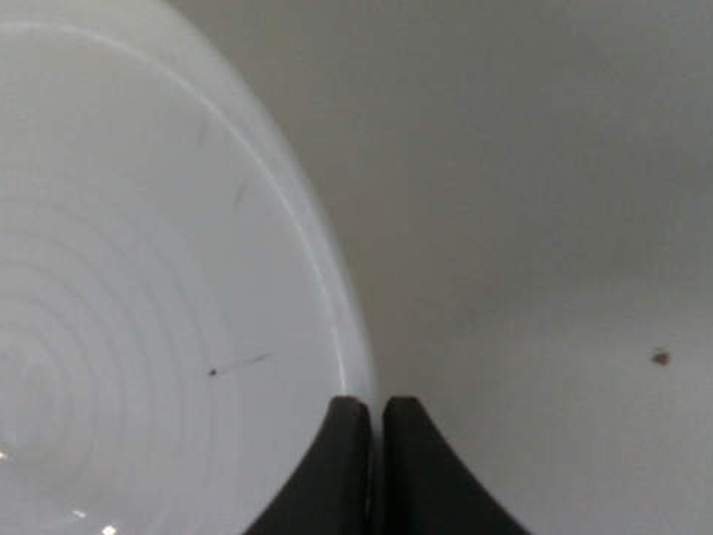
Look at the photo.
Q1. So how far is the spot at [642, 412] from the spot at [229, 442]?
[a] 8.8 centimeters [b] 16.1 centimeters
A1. a

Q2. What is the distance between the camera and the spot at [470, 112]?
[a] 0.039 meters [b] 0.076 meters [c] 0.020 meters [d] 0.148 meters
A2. d

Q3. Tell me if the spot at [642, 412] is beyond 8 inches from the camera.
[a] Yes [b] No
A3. b

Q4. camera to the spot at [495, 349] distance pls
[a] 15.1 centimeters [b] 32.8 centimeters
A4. a

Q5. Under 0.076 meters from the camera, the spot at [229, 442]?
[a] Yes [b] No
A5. b

